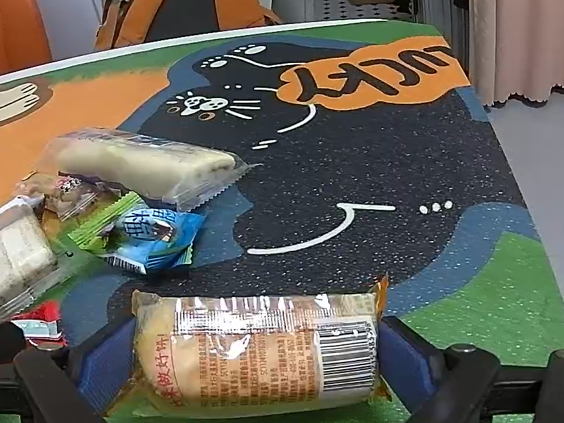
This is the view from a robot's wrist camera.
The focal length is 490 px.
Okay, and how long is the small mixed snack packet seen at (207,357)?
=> Best guess, 0.065 metres.
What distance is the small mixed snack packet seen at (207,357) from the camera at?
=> It's roughly 0.123 metres from the lens.
